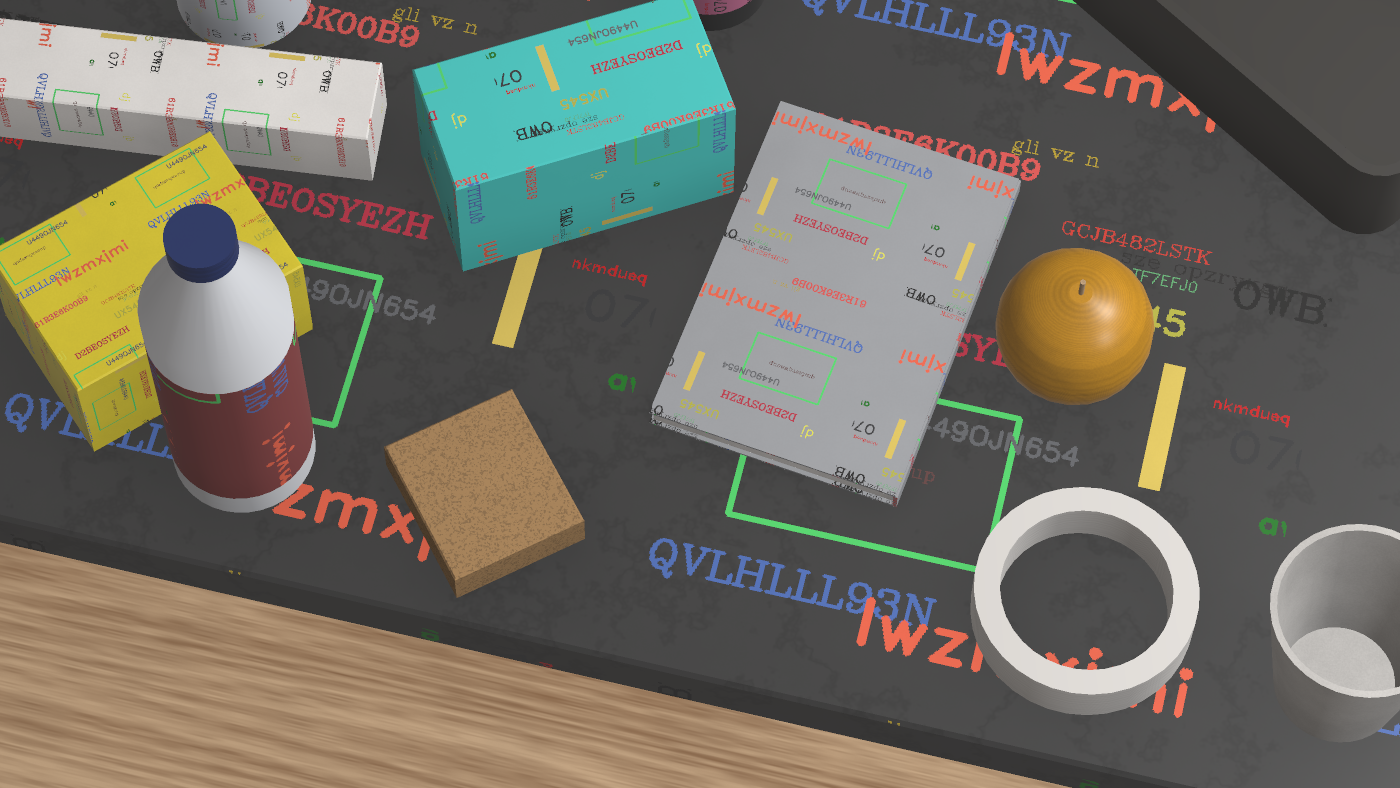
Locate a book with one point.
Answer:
(836,303)

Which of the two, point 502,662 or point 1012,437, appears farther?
point 502,662

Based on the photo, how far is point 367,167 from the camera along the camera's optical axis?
1.943m

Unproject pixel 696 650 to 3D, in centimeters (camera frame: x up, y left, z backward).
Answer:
(-11.3, 0.2, -185.2)

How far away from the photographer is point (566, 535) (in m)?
1.861

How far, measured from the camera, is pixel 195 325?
5.705 ft

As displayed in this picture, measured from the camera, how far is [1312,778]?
1.828 meters

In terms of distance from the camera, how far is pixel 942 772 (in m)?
2.841

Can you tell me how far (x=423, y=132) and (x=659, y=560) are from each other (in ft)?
0.748

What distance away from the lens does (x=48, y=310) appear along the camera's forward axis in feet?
6.082

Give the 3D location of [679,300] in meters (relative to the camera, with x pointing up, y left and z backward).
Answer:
(0.043, 0.009, -1.929)

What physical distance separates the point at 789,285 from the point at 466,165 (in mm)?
162

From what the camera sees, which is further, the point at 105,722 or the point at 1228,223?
the point at 105,722

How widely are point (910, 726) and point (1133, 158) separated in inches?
12.01

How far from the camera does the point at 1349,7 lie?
1.997 meters

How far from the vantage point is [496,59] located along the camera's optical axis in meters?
1.894

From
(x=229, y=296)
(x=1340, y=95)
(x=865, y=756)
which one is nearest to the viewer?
(x=229, y=296)

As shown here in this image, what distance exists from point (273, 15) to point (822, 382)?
313 mm
